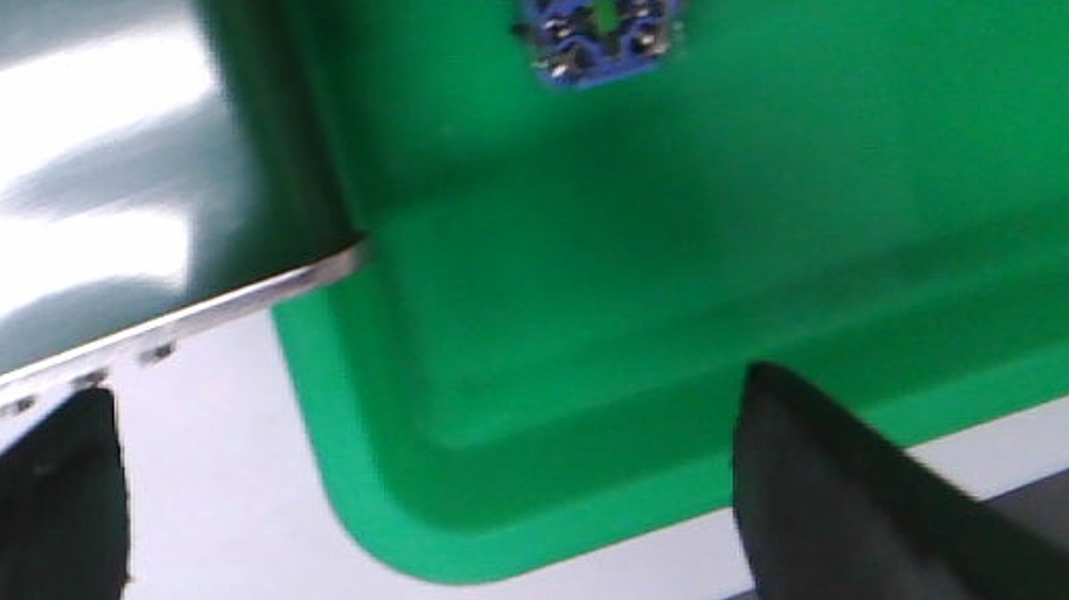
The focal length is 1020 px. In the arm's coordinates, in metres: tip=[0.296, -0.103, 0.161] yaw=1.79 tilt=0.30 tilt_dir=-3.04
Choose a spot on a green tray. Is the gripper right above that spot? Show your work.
Green tray: at (847, 192)
Where the gripper would land: (422, 265)
Offset right in the image: about 0.114 m
Offset up in the image: about 0.016 m
Image right, in the arm's axes = (cos(yaw), sin(yaw)) = (cos(1.79), sin(1.79)) = (-0.217, 0.976)
Image up, in the arm's axes = (-sin(yaw), cos(yaw)) = (-0.976, -0.217)
Move = offset right * image right + offset up * image up = 0.114 * (-0.217, 0.976) + 0.016 * (-0.976, -0.217) = (-0.040, 0.108) m
Target = tip + move = (0.296, -0.103) + (-0.040, 0.108) = (0.256, 0.005) m
Distance to move = sqrt((-0.040)^2 + 0.108^2) = 0.115 m
Lined up (within 0.02 m)? 0.115 >= 0.02, so no
